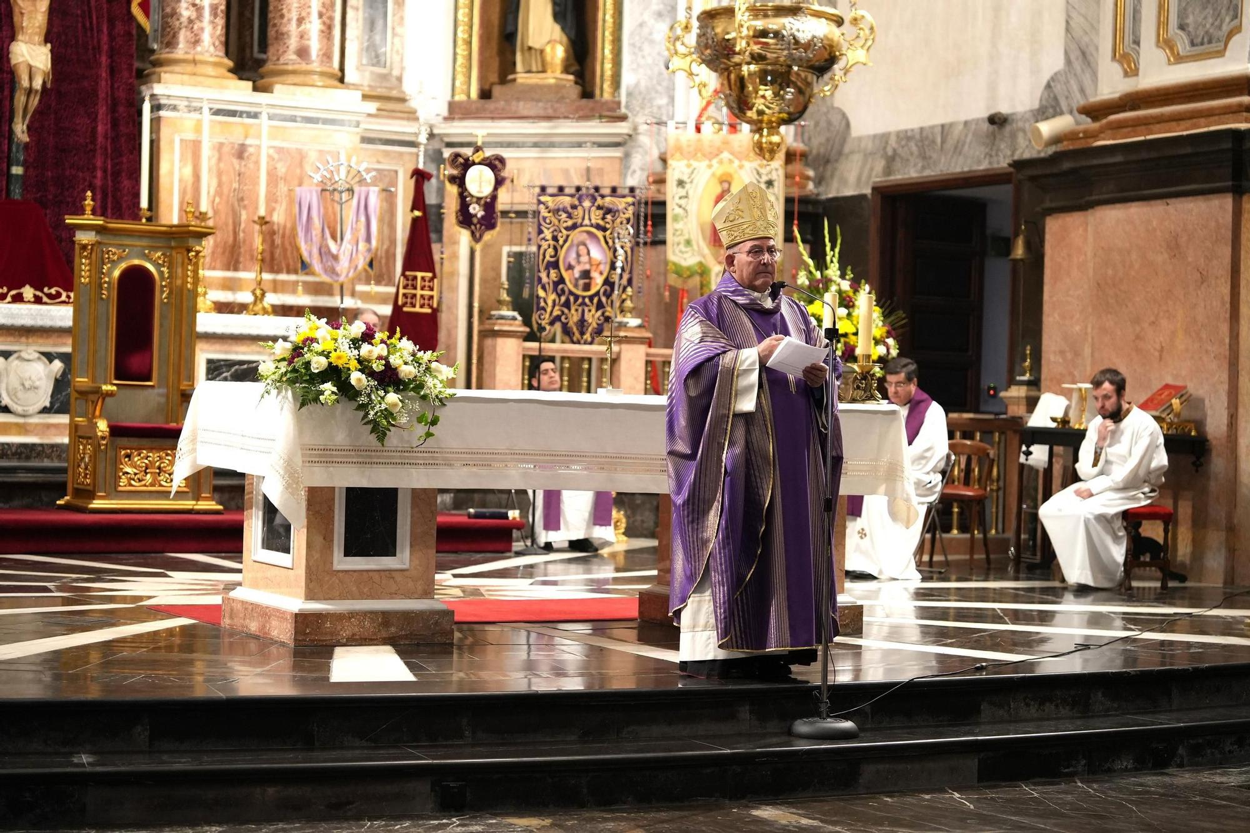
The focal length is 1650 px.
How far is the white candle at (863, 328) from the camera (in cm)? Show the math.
Endpoints: (866, 284), (862, 364)
Physical size ≈ 36.8 cm
Apparent size = √((866 − 862)² + (364 − 284)²) = 80 px
Depth = focal length × physical size ÷ apparent size = 1650 × 36.8 ÷ 80 = 759.0 cm
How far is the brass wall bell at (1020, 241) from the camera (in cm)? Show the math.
Endpoints: (1023, 221), (1014, 261)
Physical size ≈ 32.2 cm
Apparent size = √((1023 − 1014)² + (261 − 221)²) = 41 px
Depth = focal length × physical size ÷ apparent size = 1650 × 32.2 ÷ 41 = 1295.9 cm
